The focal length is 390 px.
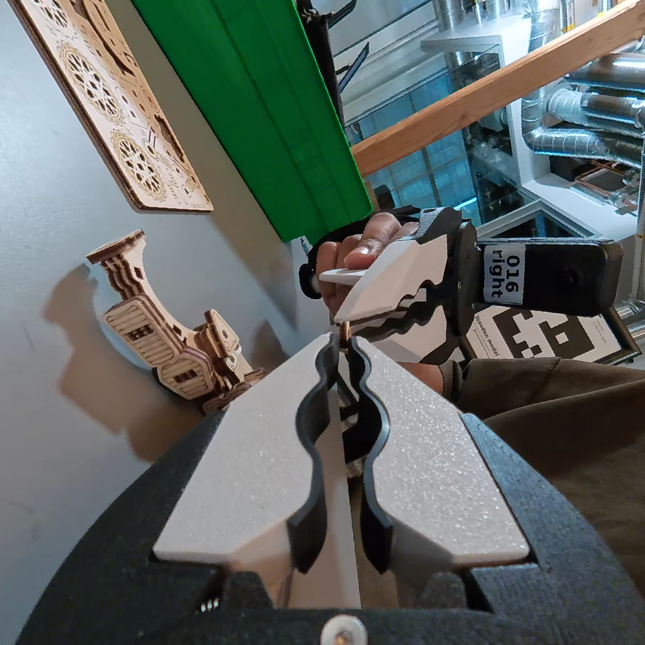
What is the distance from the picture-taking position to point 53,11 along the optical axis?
0.202 meters

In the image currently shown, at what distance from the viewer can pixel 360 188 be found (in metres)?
0.402

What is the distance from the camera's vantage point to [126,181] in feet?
0.635

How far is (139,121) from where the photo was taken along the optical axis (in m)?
0.235

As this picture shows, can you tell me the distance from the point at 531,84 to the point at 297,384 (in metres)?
3.139

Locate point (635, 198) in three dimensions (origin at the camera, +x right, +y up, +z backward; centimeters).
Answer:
(244.3, 91.6, -300.1)

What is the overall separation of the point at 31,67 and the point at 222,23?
0.196m

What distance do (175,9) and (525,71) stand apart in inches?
113.35

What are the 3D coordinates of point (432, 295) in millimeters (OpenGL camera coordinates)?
(72, 13, -247)

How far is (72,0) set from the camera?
0.742 ft

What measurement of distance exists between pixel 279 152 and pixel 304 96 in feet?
0.165

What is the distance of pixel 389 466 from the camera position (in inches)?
2.99

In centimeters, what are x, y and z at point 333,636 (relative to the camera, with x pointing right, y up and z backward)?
(0.2, -4.2, -4.6)

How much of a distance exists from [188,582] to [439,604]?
3.8 cm

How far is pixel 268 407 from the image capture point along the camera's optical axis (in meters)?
0.096

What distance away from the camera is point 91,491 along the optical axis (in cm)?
10.5

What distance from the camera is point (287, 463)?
7.8 centimetres

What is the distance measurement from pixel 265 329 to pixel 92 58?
16.2cm
